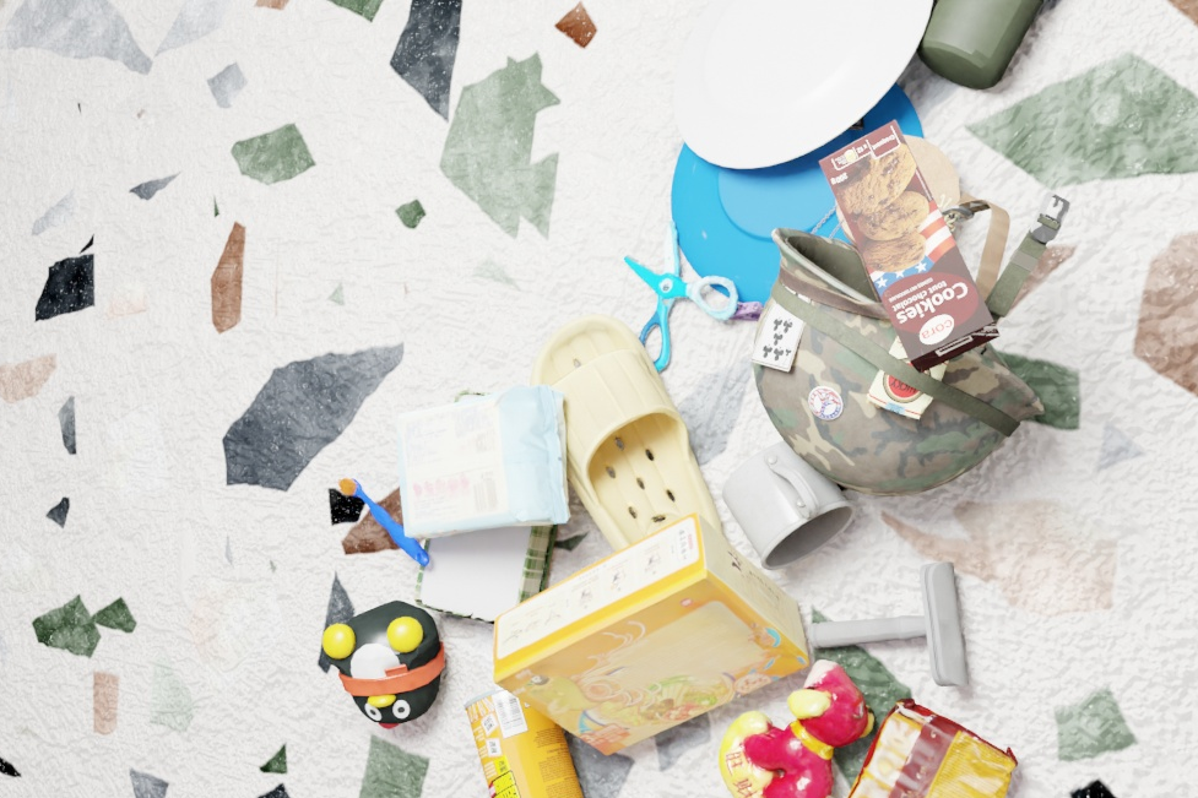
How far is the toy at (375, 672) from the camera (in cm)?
100.8
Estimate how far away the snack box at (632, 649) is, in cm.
86.5
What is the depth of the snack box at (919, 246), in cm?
67.2
